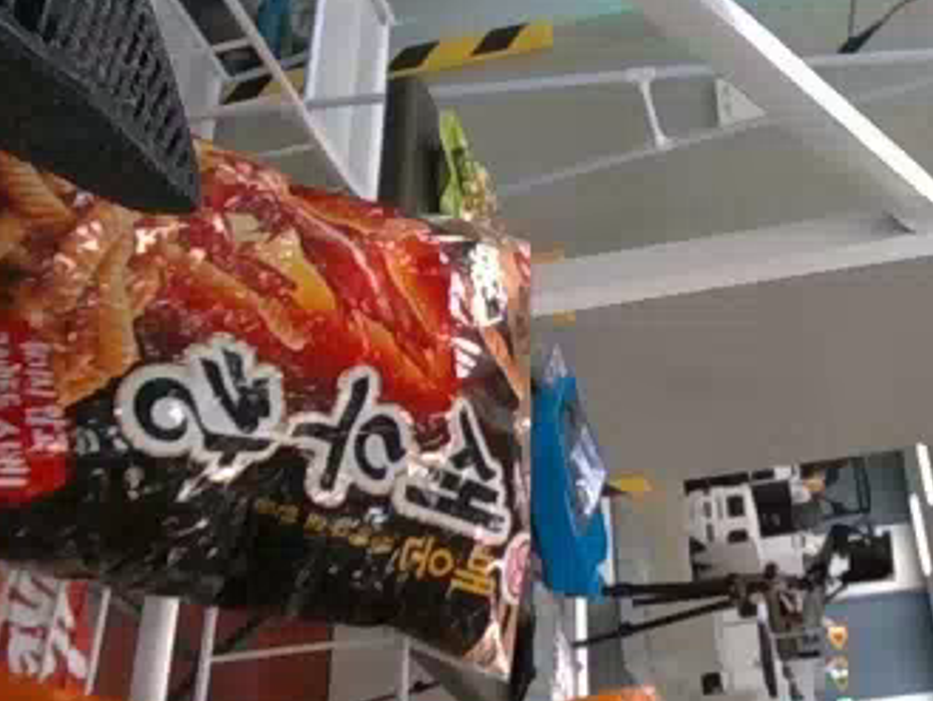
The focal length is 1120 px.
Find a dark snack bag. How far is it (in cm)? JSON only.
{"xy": [253, 404], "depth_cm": 33.0}
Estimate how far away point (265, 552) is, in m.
0.34
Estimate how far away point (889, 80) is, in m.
1.87
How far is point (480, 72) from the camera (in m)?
2.26
